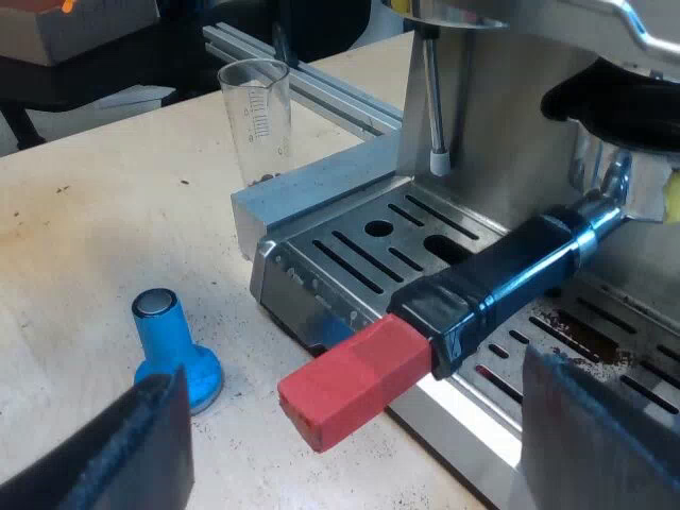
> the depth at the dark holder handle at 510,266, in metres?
~0.227 metres
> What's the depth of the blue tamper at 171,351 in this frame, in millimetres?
~360 millimetres
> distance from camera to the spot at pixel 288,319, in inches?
~16.1 inches
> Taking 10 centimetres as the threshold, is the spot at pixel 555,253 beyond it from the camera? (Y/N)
Y
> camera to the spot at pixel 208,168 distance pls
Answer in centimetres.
~60.1 centimetres
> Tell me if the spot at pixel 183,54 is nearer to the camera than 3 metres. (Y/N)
Y
